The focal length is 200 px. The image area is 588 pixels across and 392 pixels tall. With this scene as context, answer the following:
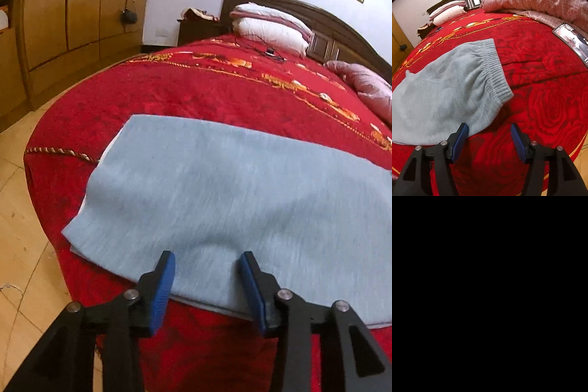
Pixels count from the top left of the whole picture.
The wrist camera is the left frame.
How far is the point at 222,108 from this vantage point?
8.33 inches

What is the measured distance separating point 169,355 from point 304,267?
0.348 feet

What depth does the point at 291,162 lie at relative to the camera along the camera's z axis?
0.167m

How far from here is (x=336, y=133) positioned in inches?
9.36

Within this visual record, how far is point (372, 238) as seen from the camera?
13.3 centimetres

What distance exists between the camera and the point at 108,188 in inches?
5.59

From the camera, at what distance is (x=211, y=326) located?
9.8cm

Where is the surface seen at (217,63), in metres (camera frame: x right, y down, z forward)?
(0.041, -0.282, 0.350)

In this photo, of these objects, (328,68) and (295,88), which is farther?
(328,68)

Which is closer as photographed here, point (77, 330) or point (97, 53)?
point (77, 330)

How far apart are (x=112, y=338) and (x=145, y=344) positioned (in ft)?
0.208

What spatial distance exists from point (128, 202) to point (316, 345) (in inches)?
6.56

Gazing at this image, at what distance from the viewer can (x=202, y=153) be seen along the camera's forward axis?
160 millimetres

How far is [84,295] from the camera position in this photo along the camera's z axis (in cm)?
11.0

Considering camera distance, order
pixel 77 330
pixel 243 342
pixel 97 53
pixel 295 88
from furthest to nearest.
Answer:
pixel 97 53, pixel 295 88, pixel 243 342, pixel 77 330

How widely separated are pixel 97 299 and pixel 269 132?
0.719 ft

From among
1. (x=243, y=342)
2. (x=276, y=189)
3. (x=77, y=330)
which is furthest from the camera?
(x=276, y=189)

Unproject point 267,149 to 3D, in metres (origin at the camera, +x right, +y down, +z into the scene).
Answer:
(0.066, -0.043, 0.171)

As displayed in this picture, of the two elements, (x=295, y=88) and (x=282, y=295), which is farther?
(x=295, y=88)

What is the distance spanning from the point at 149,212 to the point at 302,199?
120mm

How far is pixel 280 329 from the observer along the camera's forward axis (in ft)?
0.188

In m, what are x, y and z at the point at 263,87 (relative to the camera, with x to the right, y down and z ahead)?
(0.116, -0.192, 0.293)

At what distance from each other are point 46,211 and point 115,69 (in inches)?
12.16
